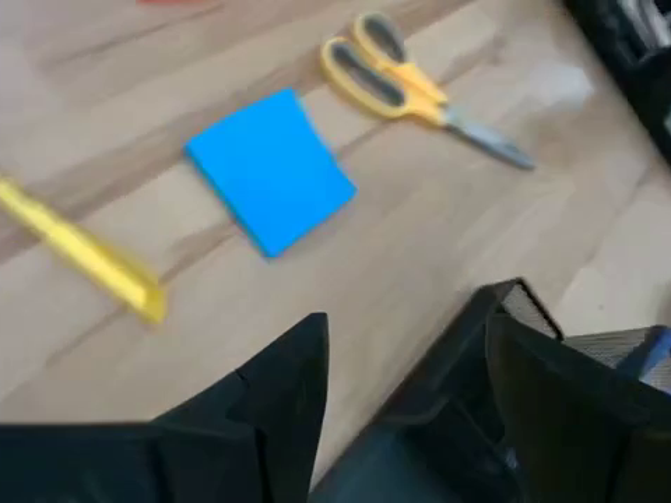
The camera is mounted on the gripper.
* **depth at the blue pen at (646, 348) (centimetres):** 22.7
* **the blue pen at (646, 348) to point (625, 187) straight line (centimetres):** 25.3
* **point (625, 187) or point (211, 132) nearer camera:** point (211, 132)
* **point (600, 197) distance to camera (centimetres):** 39.9
* **est. distance point (600, 197) to point (326, 98) (centimetres):** 27.5
* **depth of point (9, 118) (centimetres):** 21.8
* **nearest to cam (point (446, 66)|point (148, 398)):** point (148, 398)
